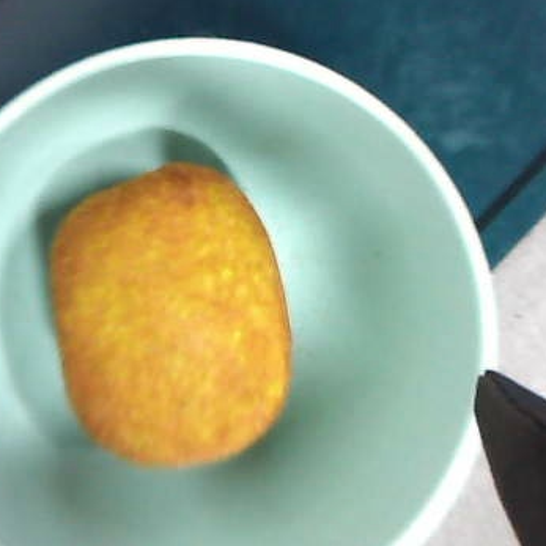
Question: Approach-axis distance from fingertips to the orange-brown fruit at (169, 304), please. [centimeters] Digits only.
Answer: 3.9

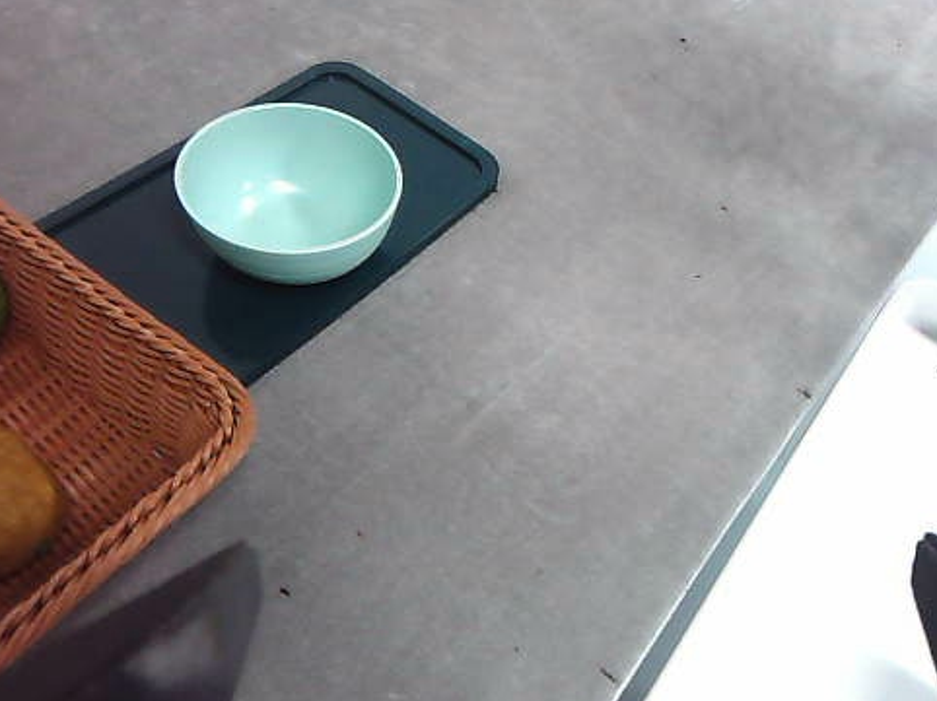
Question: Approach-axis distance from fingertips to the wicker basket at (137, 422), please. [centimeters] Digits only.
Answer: 29.5

